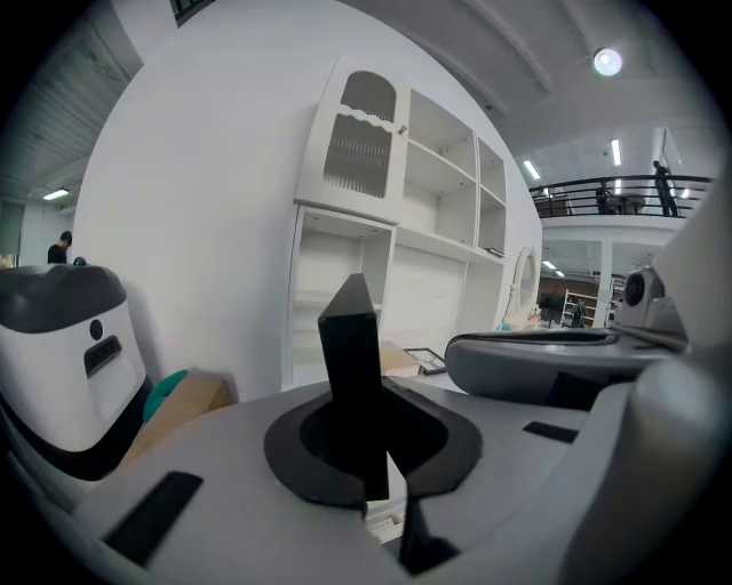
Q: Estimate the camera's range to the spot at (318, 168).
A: 38.1 cm.
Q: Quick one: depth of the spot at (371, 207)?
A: 44.9 cm.
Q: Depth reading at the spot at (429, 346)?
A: 90.7 cm.
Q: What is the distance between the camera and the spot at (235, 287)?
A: 55.6 cm.
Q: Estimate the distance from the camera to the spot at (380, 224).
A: 48.5 cm.
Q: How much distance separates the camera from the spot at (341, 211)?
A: 43.4 cm.
